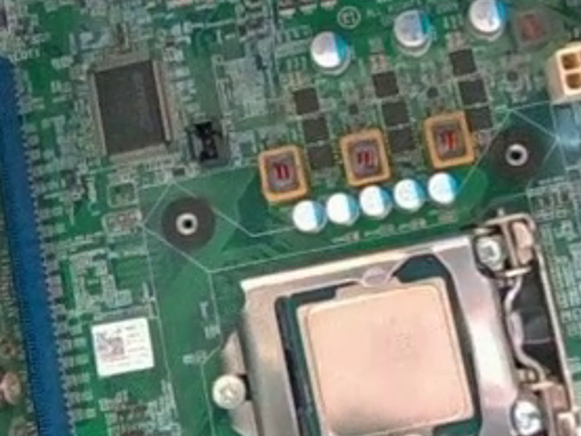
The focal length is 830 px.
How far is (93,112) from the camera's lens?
19.2cm

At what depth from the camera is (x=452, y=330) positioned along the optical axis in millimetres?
177

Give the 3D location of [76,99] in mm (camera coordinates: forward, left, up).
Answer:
(193, 50, 28)

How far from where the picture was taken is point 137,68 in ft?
0.63

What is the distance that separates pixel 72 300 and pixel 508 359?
0.319 ft

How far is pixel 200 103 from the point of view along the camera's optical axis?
190mm

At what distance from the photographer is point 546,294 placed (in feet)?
0.58

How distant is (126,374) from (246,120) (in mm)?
63

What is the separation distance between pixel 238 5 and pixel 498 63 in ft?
0.20

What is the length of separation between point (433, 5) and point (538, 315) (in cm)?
7.3

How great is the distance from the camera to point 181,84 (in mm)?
191

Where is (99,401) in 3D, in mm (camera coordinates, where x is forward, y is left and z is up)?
(190, 42, -40)

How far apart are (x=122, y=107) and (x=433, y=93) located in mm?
71

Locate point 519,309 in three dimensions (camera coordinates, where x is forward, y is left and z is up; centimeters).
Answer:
(17.9, -4.9, -1.9)

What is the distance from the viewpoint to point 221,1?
0.624ft

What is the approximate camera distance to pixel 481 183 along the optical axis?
18.2 cm

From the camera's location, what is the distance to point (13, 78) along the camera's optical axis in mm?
194
